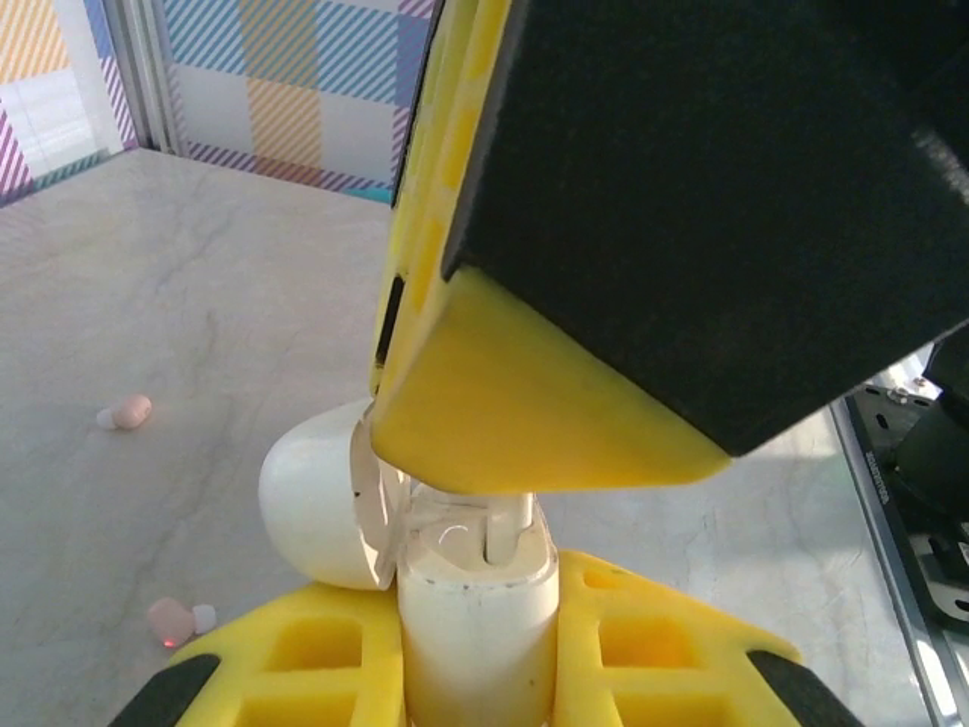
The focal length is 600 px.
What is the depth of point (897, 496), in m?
0.361
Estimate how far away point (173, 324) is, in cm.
42.0
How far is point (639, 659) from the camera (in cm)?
6.8
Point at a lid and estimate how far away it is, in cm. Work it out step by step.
Location: (330, 500)
Endpoints: (298, 426), (379, 588)
Size in the image = sqrt((379 - 298)^2 + (588 - 426)^2) = 181 px
Real size: about 2.2 cm
Depth = focal length * real size / size in the image = 600 * 2.2 / 181 = 7.3 cm
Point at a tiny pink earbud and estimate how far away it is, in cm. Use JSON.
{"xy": [173, 621], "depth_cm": 25.0}
